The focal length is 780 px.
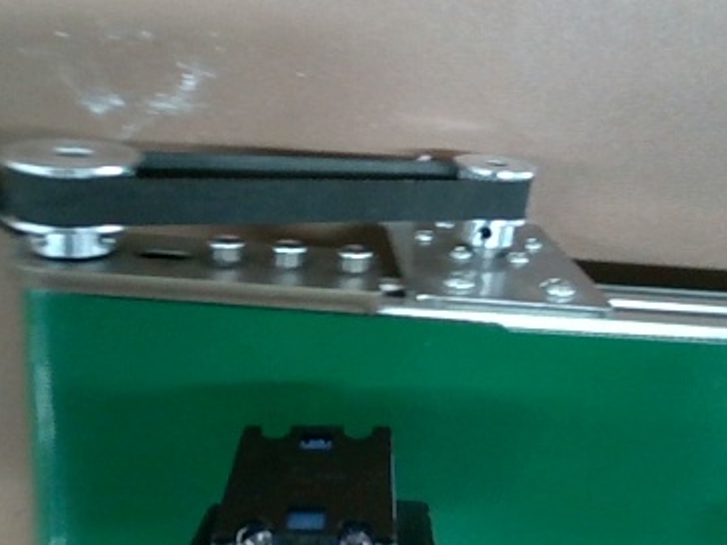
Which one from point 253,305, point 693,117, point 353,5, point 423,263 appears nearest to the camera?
point 253,305

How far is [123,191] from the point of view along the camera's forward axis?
0.164m

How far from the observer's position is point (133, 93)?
21.8 cm

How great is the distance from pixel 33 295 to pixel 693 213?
19.6 cm

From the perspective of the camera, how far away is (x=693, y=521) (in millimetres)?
201

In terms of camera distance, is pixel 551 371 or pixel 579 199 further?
pixel 579 199

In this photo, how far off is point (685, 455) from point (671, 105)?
4.14 inches

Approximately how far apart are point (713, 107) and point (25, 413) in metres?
0.238

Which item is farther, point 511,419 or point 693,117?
point 693,117

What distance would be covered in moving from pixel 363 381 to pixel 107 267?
0.205 ft

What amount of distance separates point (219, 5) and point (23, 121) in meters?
0.065

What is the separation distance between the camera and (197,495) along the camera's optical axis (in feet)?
0.615

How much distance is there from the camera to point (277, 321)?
173mm

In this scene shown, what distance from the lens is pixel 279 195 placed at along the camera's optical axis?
0.177 m

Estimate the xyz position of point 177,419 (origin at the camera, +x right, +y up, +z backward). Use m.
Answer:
(-0.043, -0.034, -0.180)

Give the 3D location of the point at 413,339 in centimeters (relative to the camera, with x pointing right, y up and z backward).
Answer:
(1.1, -1.5, -17.7)

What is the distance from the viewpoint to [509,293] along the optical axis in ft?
0.607

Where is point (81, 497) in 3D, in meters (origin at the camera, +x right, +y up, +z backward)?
(-0.067, -0.054, -0.186)

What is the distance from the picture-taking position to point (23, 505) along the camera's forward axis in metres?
0.265

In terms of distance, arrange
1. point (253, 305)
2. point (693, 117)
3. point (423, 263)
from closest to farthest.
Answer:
point (253, 305) → point (423, 263) → point (693, 117)

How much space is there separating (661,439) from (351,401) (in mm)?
78

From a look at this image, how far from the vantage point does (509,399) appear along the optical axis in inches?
7.25

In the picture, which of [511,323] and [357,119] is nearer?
[511,323]
